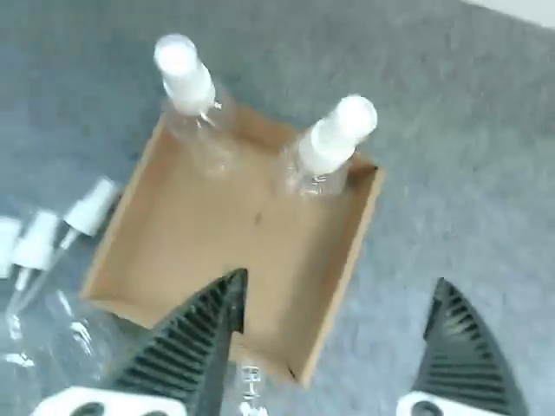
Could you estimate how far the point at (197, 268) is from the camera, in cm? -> 28.4
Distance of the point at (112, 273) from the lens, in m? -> 0.261
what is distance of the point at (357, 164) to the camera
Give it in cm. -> 27.3
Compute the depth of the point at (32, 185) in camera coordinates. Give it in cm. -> 28.6
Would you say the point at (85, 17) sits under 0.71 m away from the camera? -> Yes.
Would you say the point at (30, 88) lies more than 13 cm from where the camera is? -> Yes.
